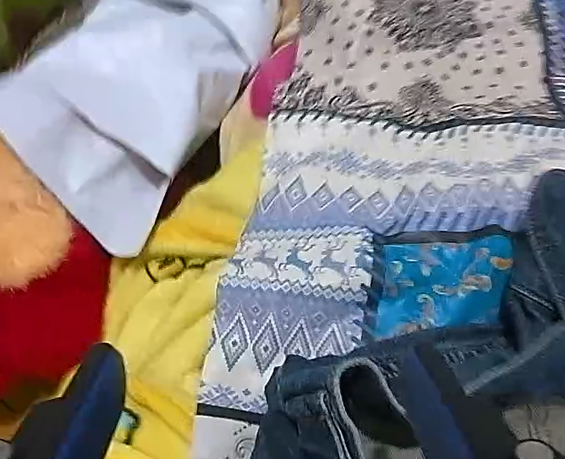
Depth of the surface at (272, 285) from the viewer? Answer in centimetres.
27.6 cm
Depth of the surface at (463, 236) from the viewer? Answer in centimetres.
28.2 cm
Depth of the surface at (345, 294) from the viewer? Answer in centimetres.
27.2 cm
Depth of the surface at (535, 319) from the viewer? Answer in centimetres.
23.0 cm
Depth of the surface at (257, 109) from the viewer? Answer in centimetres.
41.7 cm
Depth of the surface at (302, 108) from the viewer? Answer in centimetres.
37.6 cm
